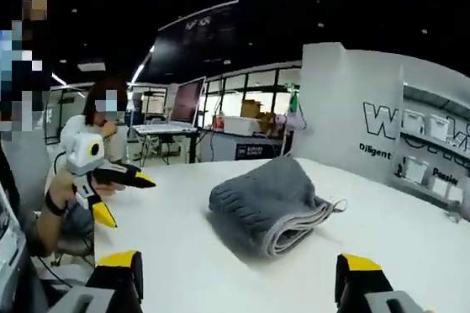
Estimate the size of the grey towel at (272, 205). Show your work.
True size ≈ 15.5 cm
Endpoints: (248, 172), (300, 241)
Apparent size = √((300 − 248)² + (241 − 172)²) = 86 px
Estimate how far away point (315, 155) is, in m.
2.808
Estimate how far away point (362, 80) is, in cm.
207.9
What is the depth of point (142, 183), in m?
0.336
